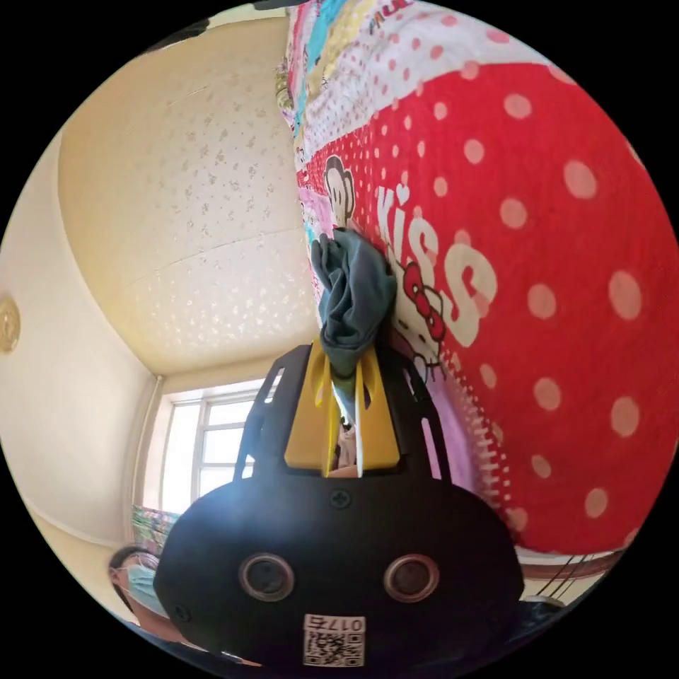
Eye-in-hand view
- camera-to-point [382, 447] distance: 0.06 meters
- distance from point [352, 508] to point [240, 182]: 1.52 meters
- camera range to point [203, 472]: 1.41 meters
- point [250, 286] depth from viewpoint: 1.47 meters
- distance between point [203, 472] and point [279, 303]: 1.77 meters
